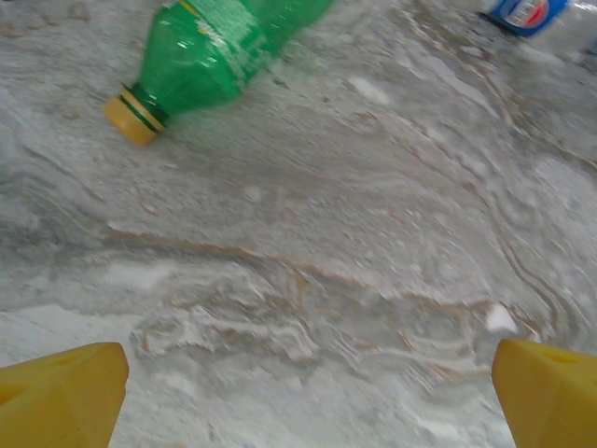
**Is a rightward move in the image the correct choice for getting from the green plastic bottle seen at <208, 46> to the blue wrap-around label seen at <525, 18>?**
yes

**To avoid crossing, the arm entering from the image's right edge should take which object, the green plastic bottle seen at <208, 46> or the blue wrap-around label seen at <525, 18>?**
the blue wrap-around label

